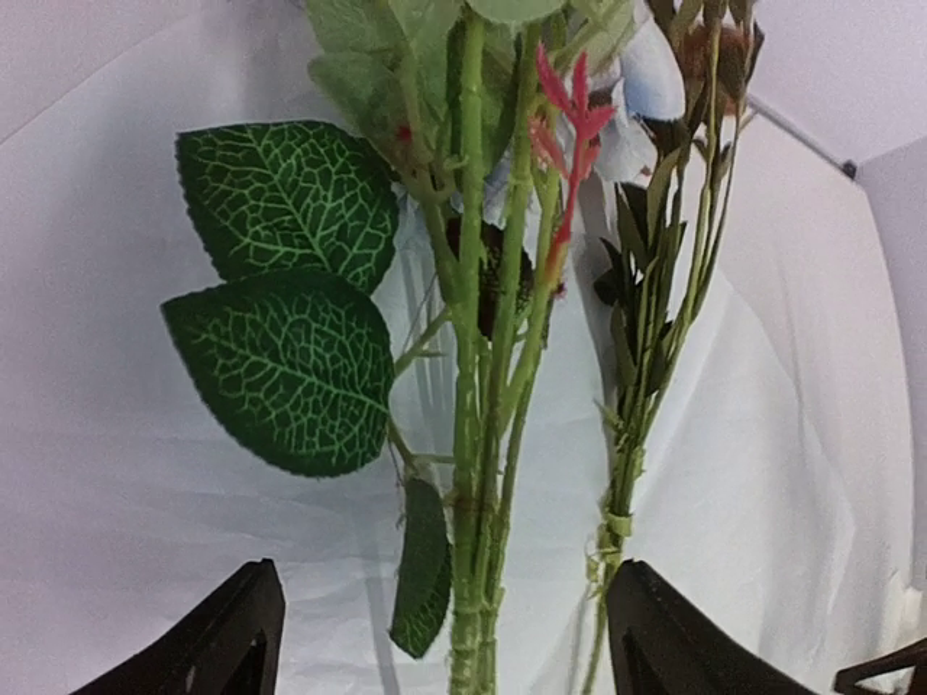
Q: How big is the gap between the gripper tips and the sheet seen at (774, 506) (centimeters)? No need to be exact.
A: 24 centimeters
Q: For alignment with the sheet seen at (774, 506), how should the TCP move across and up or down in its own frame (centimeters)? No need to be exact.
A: 19 centimeters right, then 10 centimeters down
